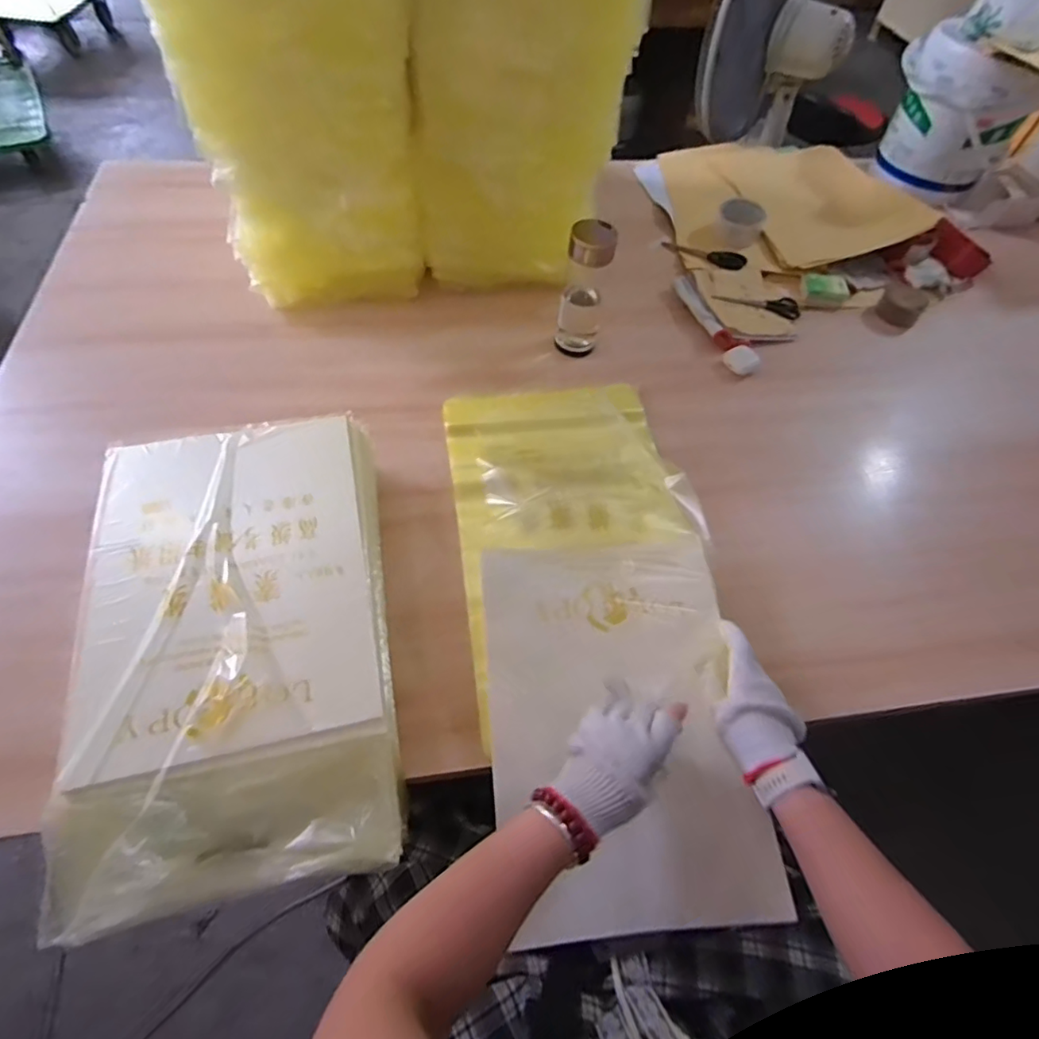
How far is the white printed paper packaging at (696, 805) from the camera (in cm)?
56.0
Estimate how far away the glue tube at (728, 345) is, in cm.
94.1
